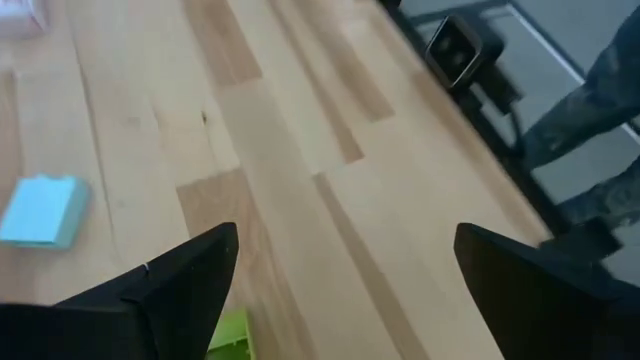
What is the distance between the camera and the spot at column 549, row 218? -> 9.3 in
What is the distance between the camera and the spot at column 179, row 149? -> 9.1 in
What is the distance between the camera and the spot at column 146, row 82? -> 10.0 in
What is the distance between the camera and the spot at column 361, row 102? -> 10.5 in
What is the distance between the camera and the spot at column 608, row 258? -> 8.6 in
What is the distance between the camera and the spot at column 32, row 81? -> 9.6 in
